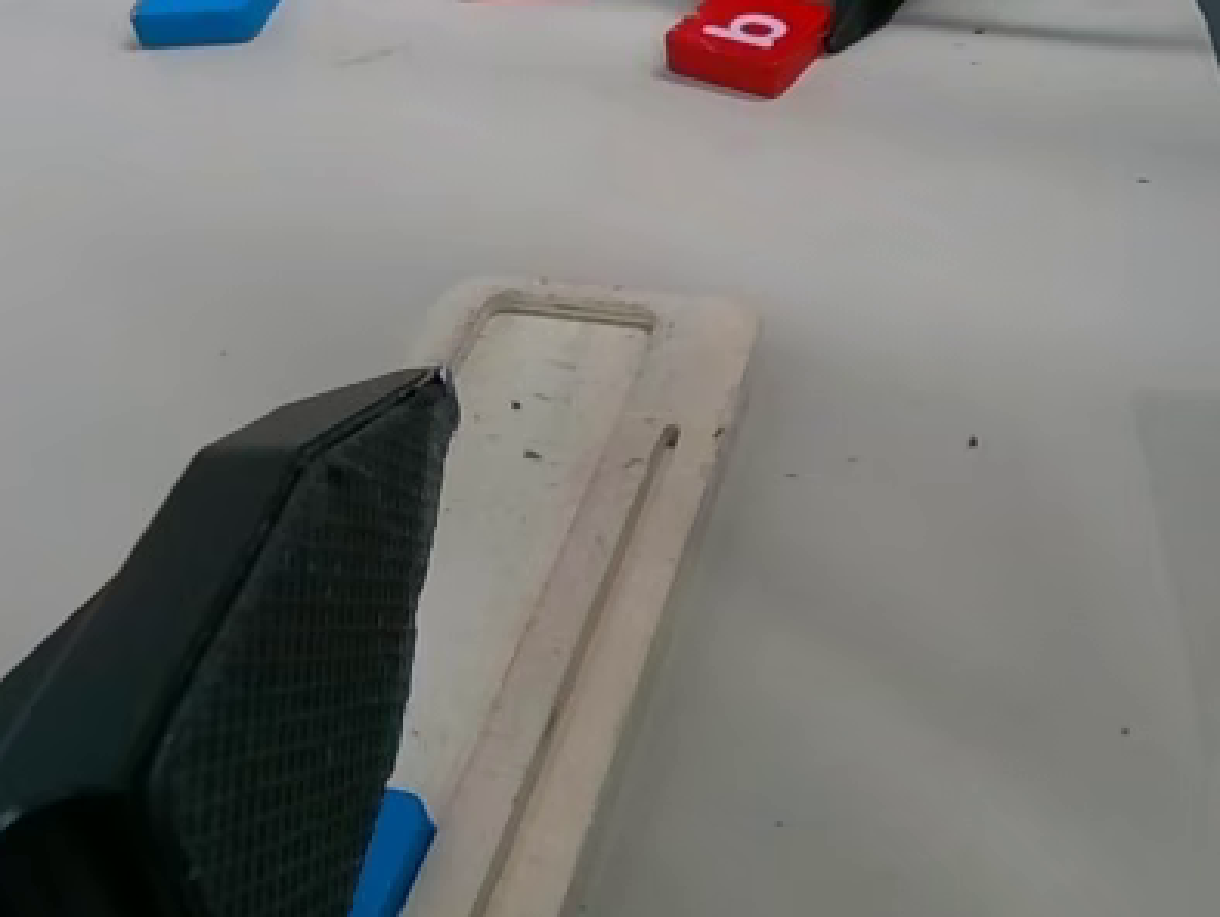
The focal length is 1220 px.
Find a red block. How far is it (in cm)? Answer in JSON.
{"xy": [750, 38], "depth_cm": 28.3}
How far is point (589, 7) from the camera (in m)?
0.320
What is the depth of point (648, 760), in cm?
16.4
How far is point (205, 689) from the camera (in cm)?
6.1
